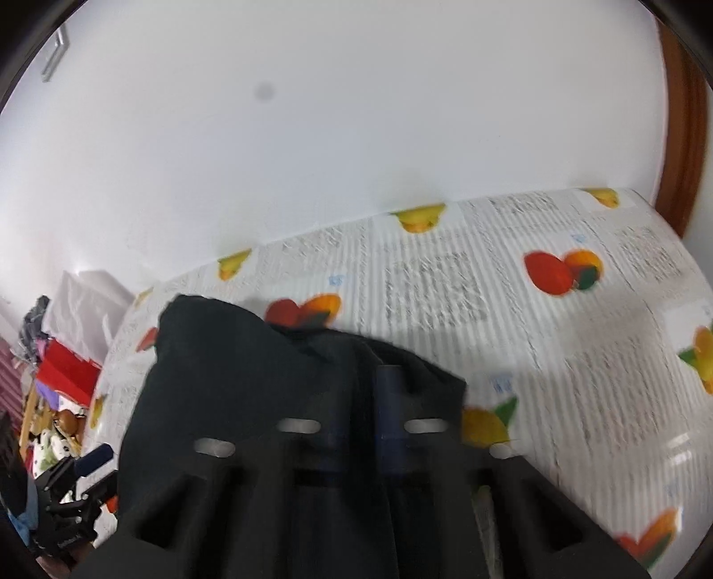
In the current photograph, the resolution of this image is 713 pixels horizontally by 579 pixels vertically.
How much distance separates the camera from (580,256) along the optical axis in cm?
19.0

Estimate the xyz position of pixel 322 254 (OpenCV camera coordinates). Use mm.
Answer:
(-46, -52, 298)

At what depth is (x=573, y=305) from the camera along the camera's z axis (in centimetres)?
16.8

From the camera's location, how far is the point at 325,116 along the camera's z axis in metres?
0.230

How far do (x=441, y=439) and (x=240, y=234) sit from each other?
0.364 meters

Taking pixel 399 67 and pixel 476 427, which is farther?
pixel 399 67

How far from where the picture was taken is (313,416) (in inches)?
3.28

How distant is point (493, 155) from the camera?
248 millimetres

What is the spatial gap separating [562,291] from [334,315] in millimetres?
196

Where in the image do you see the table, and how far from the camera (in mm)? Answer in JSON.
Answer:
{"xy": [557, 321], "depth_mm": 167}

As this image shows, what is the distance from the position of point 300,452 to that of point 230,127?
1.030 ft

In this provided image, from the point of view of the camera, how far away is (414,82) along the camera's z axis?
0.198m

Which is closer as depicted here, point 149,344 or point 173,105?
point 173,105

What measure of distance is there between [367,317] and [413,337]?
4.5 centimetres

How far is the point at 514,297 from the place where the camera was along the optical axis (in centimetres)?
19.1

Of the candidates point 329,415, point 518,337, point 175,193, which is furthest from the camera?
point 175,193

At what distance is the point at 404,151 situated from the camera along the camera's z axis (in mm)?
258

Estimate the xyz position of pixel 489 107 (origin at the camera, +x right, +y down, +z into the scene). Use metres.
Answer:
(0.129, -0.199, 0.206)
